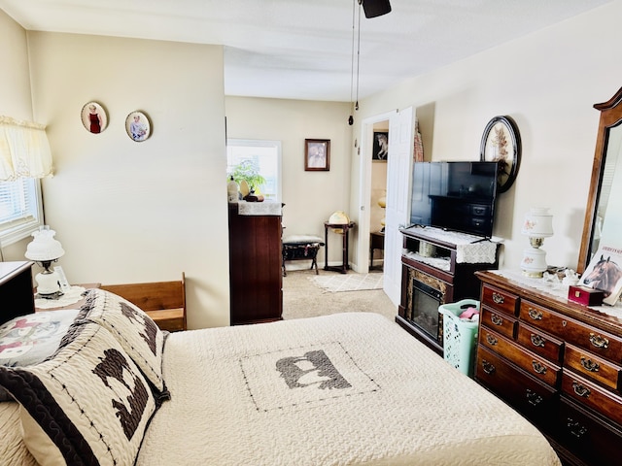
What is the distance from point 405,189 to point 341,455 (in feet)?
10.8

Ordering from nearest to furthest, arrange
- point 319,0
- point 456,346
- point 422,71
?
point 319,0, point 456,346, point 422,71

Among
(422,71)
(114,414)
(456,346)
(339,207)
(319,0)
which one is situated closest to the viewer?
(114,414)

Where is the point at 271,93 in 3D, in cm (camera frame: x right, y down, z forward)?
(-53, -188, 534)

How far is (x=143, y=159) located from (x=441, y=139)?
274 centimetres

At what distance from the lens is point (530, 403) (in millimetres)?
2199

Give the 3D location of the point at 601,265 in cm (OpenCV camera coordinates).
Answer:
(147, 16, 200)

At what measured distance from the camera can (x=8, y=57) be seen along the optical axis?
2.59 meters

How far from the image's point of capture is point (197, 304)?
3.47m

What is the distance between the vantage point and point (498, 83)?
3.13 m

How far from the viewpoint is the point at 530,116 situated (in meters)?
2.84

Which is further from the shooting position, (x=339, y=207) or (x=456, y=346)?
(x=339, y=207)

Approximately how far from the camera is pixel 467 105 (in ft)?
11.4

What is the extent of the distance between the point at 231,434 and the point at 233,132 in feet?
16.2

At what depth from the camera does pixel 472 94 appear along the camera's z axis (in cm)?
341

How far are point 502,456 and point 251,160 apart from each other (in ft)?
16.7

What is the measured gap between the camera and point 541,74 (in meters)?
2.73

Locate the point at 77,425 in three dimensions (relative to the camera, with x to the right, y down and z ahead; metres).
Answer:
(-0.61, 0.50, 1.03)

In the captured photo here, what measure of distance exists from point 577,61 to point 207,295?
3.21 metres

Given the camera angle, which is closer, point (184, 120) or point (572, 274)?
point (572, 274)

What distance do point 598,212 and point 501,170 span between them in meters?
0.91

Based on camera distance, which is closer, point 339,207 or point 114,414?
point 114,414

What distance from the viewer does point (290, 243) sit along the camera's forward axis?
570 centimetres
